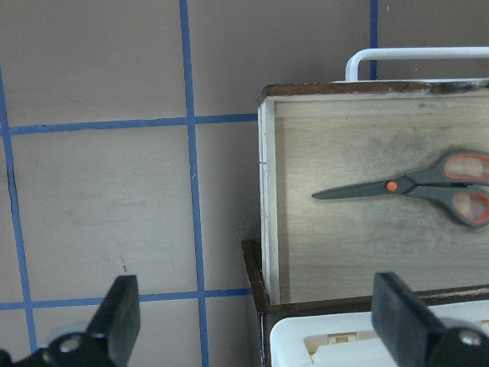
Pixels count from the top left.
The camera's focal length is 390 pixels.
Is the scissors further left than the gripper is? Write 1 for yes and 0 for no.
0
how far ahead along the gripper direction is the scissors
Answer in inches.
around 9.8in
